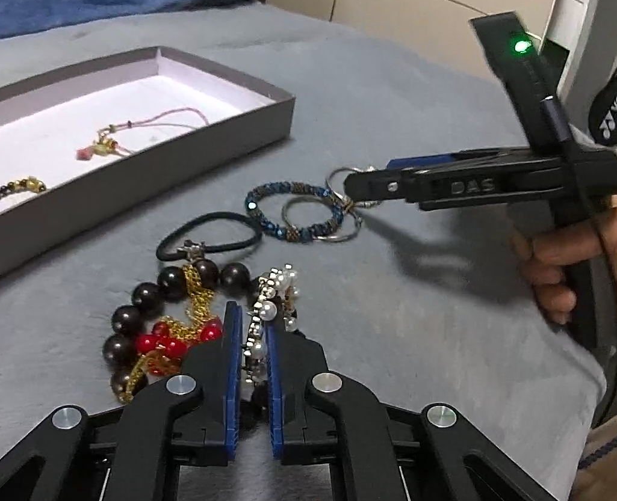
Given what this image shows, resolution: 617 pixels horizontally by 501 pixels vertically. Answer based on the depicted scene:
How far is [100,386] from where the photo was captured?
4.81 inches

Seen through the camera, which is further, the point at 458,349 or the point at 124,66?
the point at 124,66

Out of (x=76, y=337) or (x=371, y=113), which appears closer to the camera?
(x=76, y=337)

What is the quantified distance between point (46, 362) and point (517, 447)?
212 millimetres

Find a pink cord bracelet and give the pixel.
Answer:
[129,137]

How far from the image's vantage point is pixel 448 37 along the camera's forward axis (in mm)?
1137

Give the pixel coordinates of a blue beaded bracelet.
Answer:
(295, 209)

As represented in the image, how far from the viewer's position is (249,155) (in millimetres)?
271

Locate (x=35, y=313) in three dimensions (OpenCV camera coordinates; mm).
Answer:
(-123, 32, 134)

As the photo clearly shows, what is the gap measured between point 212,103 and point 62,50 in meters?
0.336

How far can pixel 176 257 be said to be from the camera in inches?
6.50

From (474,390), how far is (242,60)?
49.1cm

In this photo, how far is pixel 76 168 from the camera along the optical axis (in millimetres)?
213

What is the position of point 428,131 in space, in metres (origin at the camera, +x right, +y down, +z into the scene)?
(0.141, -0.133, 0.395)

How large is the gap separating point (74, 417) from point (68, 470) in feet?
0.046

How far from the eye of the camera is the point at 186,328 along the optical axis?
0.497ft

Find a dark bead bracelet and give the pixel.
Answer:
(141, 305)

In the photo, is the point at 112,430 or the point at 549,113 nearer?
the point at 112,430

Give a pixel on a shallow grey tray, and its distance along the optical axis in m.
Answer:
(111,209), 0.183 m

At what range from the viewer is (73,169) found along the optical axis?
0.211 m

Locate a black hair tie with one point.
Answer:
(207, 239)

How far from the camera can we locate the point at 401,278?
0.206 metres
